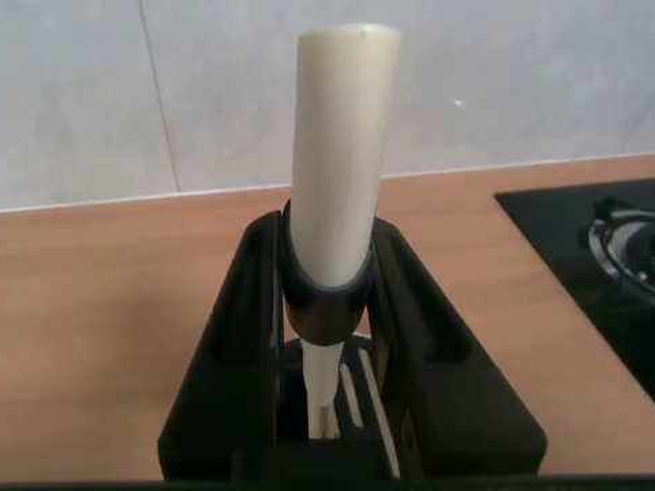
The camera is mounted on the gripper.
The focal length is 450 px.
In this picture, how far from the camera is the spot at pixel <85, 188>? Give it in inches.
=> 26.8in
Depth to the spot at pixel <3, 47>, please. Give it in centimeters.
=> 52.1cm
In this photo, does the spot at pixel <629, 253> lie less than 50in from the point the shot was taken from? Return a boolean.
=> true
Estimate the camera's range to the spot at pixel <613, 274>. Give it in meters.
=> 0.659m
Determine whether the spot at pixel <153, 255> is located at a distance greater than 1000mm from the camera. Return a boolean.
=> false
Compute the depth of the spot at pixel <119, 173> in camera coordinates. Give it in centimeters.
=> 68.0cm
